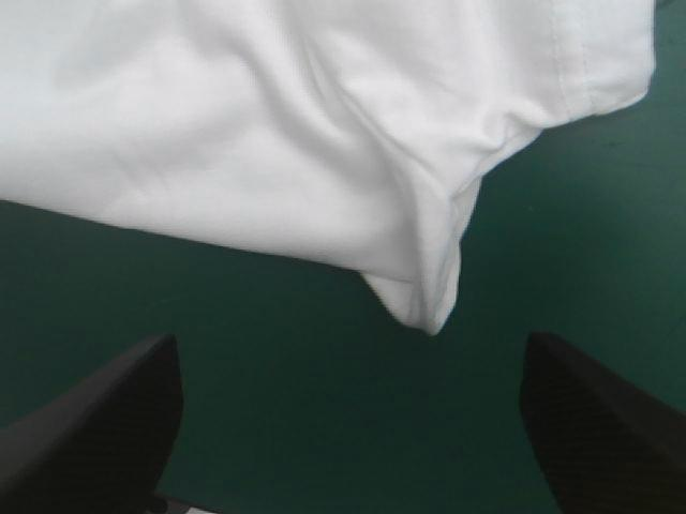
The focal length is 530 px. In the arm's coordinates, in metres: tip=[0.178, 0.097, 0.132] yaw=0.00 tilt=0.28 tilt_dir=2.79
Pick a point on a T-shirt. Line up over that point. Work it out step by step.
T-shirt: at (268, 129)
Where the gripper would land: (387, 292)
Error right in the picture: about -0.041 m
Error up in the picture: about 0.050 m
Picture right, in the arm's axes = (cos(yaw), sin(yaw)) = (cos(0.00), sin(0.00)) = (1.000, 0.000)
Picture up, in the arm's axes = (-sin(yaw), cos(yaw)) = (0.000, 1.000)
Move = error right * picture right + error up * picture up = -0.041 * (1.000, 0.000) + 0.050 * (0.000, 1.000) = (-0.041, 0.050) m
New position = tip + move = (0.178, 0.097) + (-0.041, 0.050) = (0.137, 0.147) m
Length of the move = sqrt((-0.041)^2 + 0.050^2) = 0.065 m
Already lined up (within 0.02 m)? 0.065 >= 0.02, so no
